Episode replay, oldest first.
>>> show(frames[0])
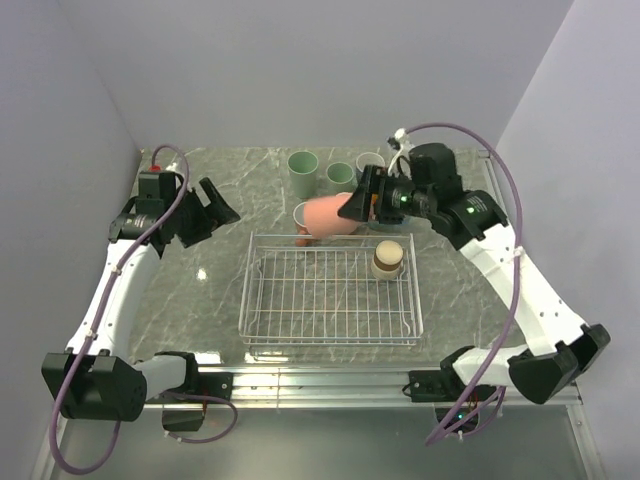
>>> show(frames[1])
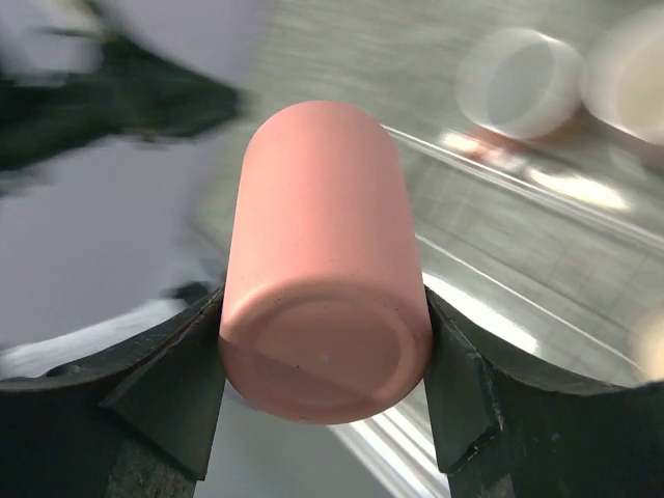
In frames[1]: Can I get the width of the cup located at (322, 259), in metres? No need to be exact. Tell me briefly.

Width-wise, the cup located at (322, 259) comes in at 0.06 metres.

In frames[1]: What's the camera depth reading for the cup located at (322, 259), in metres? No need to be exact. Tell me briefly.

The depth at the cup located at (322, 259) is 0.11 metres.

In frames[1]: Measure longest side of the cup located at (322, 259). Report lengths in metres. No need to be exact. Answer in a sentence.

The longest side of the cup located at (322, 259) is approximately 0.12 metres.

